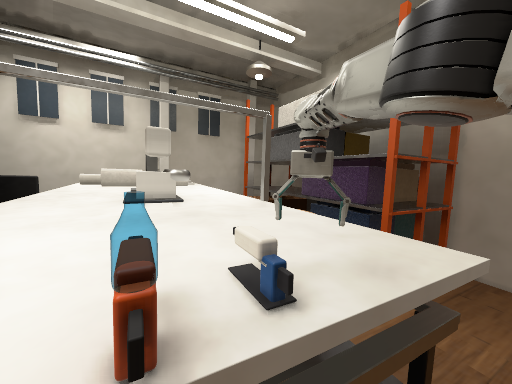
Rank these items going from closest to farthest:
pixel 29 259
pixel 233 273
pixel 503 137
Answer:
pixel 233 273 → pixel 29 259 → pixel 503 137

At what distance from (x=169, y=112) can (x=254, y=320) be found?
16.936 ft

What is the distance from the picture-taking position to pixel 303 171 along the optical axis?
527 millimetres

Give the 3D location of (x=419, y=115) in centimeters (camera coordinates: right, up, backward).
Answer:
(14.9, 7.0, -20.2)

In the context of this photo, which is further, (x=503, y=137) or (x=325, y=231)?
(x=503, y=137)

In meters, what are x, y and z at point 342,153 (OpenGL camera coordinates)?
(1.167, 0.520, -2.989)

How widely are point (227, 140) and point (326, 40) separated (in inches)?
114.54

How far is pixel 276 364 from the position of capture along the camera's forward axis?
35.1 cm

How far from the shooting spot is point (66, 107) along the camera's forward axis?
4.04 m

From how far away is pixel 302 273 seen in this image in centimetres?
60.6

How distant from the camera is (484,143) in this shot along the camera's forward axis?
2.40 metres

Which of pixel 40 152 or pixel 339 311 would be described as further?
pixel 40 152

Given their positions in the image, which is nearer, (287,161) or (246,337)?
(246,337)

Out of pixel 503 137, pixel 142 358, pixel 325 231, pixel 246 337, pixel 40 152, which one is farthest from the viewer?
pixel 40 152

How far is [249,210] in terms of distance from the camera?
1568mm

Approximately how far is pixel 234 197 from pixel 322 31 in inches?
124.92

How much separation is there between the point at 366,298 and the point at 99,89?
181.7cm

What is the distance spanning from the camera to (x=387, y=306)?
48.7cm

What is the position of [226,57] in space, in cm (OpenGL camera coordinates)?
(-59.4, 270.9, -446.2)

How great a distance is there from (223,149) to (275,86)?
7.266 feet

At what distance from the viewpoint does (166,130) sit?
1872 mm

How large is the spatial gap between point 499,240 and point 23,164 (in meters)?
6.82

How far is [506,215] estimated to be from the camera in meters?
2.27
